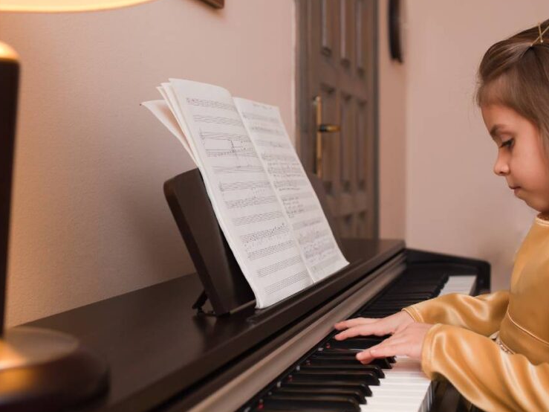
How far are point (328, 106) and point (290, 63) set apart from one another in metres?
0.51

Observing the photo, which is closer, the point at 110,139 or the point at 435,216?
the point at 110,139

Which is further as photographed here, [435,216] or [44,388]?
[435,216]

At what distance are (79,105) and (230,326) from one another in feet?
2.01

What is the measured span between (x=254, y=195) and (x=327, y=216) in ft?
1.66

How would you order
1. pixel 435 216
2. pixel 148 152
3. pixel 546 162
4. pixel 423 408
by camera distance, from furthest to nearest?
pixel 435 216 > pixel 148 152 > pixel 546 162 > pixel 423 408

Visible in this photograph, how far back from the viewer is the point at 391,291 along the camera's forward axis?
201 centimetres

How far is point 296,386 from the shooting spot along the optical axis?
1089 millimetres

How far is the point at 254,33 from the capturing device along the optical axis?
7.60ft

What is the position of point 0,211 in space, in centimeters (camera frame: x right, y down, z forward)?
(-27, 1, 67)

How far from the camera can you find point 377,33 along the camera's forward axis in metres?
4.12

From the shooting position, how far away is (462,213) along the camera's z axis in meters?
4.89

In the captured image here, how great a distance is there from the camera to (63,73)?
138cm

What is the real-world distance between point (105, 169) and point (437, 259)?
1531mm

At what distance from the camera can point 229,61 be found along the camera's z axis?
2.12 metres

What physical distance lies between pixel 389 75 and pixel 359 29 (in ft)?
2.56

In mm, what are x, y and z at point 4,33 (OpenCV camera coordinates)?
(-483, -309, 1224)

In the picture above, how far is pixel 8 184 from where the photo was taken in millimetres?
680

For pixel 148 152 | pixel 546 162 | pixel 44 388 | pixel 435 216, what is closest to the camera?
pixel 44 388

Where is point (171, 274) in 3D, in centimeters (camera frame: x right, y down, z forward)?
(-26, 17, 172)

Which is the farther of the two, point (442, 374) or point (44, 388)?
point (442, 374)

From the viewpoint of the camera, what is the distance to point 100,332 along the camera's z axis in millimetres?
1072

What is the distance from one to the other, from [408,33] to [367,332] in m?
4.02
